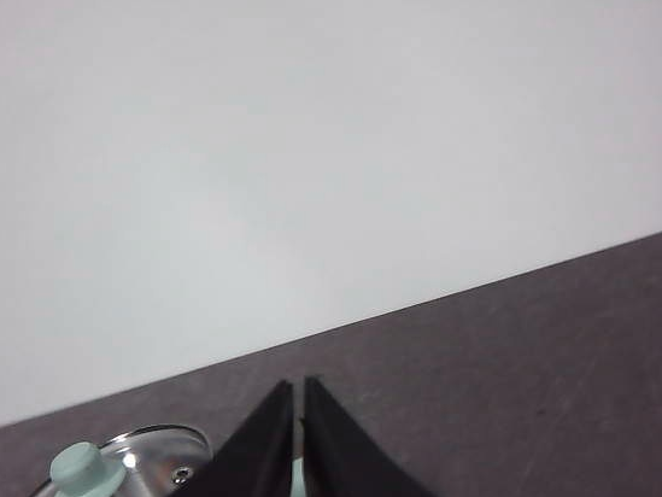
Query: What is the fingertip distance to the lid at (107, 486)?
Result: 10.5 in.
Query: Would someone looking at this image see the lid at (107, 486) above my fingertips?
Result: No.
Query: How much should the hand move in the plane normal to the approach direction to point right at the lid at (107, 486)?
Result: Left: 4.6 in / down: 6.9 in.
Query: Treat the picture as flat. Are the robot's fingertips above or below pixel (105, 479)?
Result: Above.
